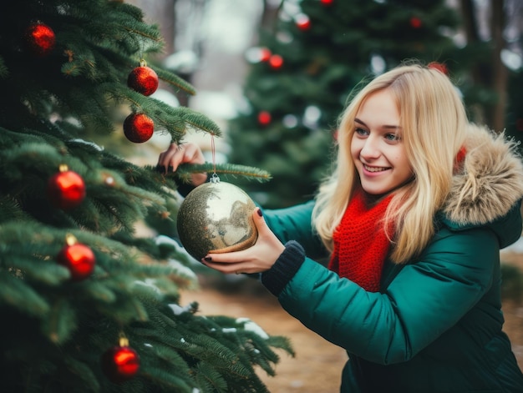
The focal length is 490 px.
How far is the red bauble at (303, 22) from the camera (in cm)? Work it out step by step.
Endpoints: (302, 13), (302, 29)
Physical size ≈ 19.0 cm
Size in the image = 29 − 13 = 16 px
Distance = focal length × physical size ÷ size in the image = 490 × 19.0 ÷ 16 = 581.9 cm
